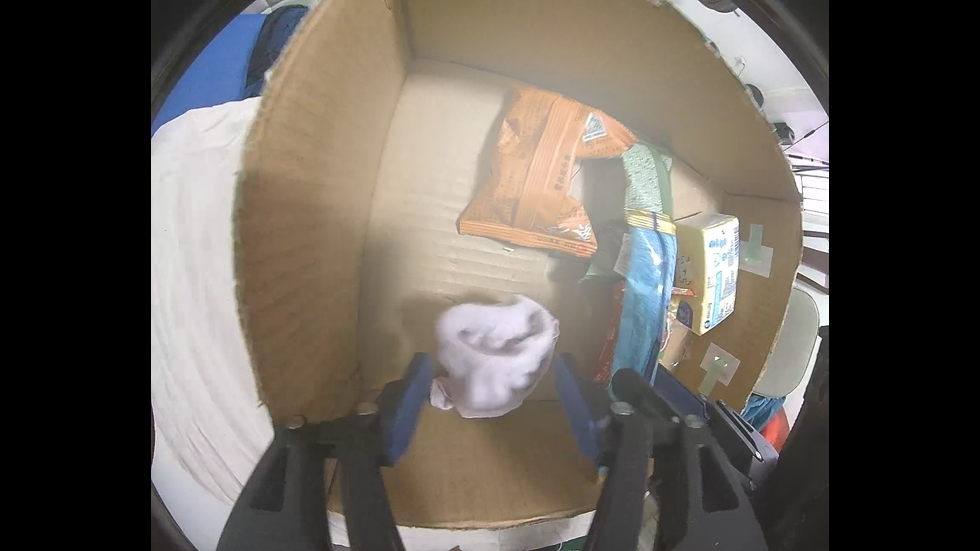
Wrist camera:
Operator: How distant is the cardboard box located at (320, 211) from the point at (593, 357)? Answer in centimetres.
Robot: around 21.5 cm
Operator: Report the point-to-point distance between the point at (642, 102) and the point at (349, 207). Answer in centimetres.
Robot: around 19.0 cm
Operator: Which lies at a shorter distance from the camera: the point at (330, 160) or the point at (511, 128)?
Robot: the point at (330, 160)
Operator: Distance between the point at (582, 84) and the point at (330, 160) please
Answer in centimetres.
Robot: around 15.4 cm
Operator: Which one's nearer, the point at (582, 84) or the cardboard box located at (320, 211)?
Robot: the cardboard box located at (320, 211)
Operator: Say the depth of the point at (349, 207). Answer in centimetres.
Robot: around 11.1 cm
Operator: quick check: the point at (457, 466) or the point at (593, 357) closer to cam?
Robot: the point at (457, 466)
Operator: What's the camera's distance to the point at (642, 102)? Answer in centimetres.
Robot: around 11.9 cm
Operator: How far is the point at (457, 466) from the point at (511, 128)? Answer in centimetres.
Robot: around 18.9 cm
